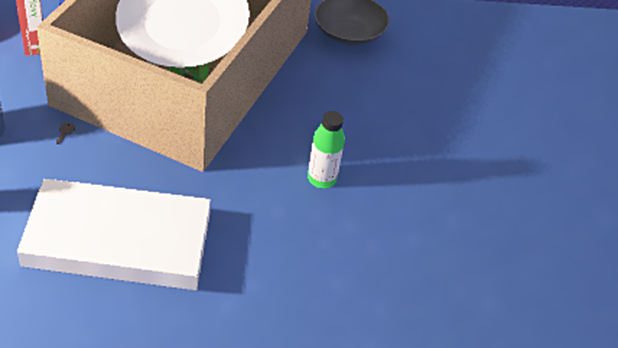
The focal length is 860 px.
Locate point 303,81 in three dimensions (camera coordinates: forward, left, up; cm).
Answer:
(150.3, 0.9, 16.2)

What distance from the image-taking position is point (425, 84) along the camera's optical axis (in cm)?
153.1

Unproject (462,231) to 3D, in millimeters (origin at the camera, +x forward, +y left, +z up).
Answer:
(1320, -223, -83)

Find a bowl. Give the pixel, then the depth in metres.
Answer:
(351, 19), 1.627 metres

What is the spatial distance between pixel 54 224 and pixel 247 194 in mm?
299

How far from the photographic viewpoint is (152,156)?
1.346 m

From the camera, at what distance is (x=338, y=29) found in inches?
63.10

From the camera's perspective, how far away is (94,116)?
1.361 meters

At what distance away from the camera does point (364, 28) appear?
1613 mm

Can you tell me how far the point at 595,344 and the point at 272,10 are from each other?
2.166 feet

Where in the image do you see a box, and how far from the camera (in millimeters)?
[116,234], 1194 millimeters

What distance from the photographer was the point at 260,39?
4.439 feet

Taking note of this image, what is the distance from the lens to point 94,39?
1431 millimetres

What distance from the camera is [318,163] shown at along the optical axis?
1.308m
